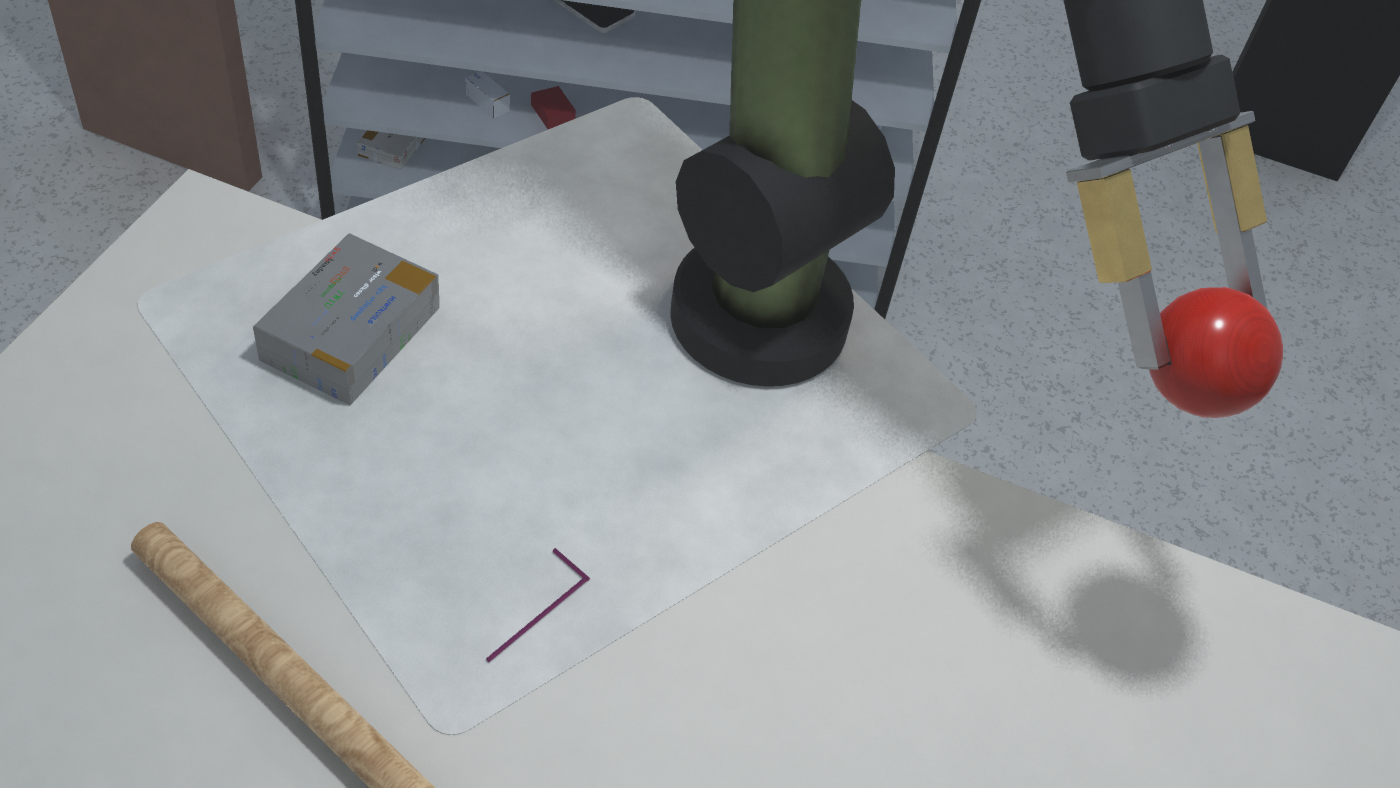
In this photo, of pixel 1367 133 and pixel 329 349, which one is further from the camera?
pixel 1367 133

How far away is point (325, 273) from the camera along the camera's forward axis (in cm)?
102.5

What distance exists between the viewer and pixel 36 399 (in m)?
0.97

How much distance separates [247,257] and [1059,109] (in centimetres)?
194.4

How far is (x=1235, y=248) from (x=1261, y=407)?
1.58m

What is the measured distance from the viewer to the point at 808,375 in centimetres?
105.0

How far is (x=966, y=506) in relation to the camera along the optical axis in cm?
100.1

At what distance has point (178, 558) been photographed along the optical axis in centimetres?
87.9

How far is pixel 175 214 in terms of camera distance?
43.20 inches

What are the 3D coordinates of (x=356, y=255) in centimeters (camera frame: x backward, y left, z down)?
(-103.9, 24.5, -9.9)

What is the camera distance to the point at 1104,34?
28.80 inches

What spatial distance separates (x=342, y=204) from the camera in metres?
2.33

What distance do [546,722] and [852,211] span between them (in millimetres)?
384

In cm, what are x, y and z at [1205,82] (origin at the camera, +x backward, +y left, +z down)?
(-74.4, -25.8, -15.9)

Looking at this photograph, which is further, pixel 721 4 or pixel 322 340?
pixel 721 4

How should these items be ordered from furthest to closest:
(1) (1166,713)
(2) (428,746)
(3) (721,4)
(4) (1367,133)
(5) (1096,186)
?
(4) (1367,133) → (3) (721,4) → (1) (1166,713) → (2) (428,746) → (5) (1096,186)

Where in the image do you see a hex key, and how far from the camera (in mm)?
[548,608], 909 mm

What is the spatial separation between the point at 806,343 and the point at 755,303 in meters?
0.05
